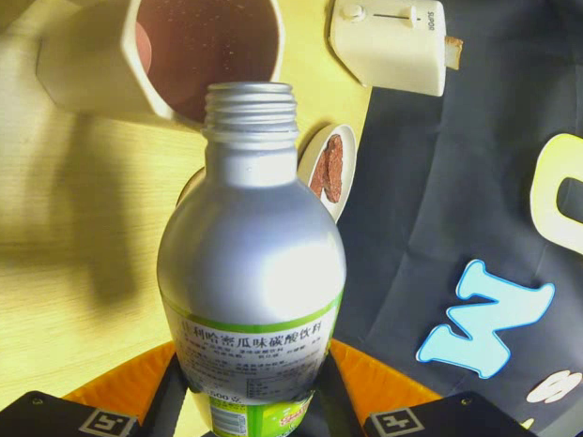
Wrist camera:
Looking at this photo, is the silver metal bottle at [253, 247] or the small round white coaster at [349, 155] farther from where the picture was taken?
the small round white coaster
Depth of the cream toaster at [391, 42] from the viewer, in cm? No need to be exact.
33 cm
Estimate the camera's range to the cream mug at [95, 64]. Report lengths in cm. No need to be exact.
7 cm
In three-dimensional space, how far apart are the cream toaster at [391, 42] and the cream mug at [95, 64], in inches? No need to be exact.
15 in
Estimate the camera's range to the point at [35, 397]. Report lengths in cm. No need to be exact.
5 cm
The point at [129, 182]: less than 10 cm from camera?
no
